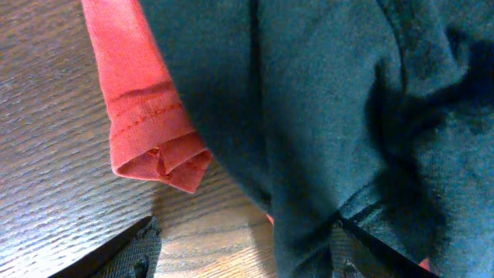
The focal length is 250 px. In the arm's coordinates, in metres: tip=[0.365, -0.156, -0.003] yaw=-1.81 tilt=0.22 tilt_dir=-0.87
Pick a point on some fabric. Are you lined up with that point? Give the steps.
Fabric: at (158, 151)
Spot straight below the gripper: (242, 221)
Offset right in the image ~ -0.028 m
Offset up in the image ~ 0.032 m
Image right, in the arm's axes = (cos(yaw), sin(yaw)) = (cos(-1.81), sin(-1.81)) = (-0.237, -0.972)
Image up, in the arm's axes = (-sin(yaw), cos(yaw)) = (0.972, -0.237)
Move = offset right * image right + offset up * image up = -0.028 * (-0.237, -0.972) + 0.032 * (0.972, -0.237) = (0.038, 0.020) m
Target = tip + move = (0.365, -0.156) + (0.038, 0.020) = (0.403, -0.136) m
Length of the move = sqrt(0.038**2 + 0.020**2) = 0.043 m
Lined up (within 0.02 m)? 0.043 >= 0.02, so no
